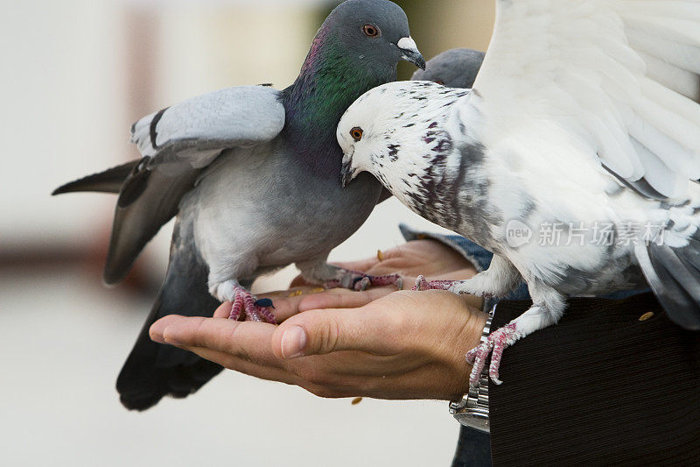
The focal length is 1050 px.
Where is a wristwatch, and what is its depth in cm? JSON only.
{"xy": [475, 395], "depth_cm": 57.1}
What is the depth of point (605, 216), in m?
0.529
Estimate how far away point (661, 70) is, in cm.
52.0
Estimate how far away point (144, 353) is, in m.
0.762
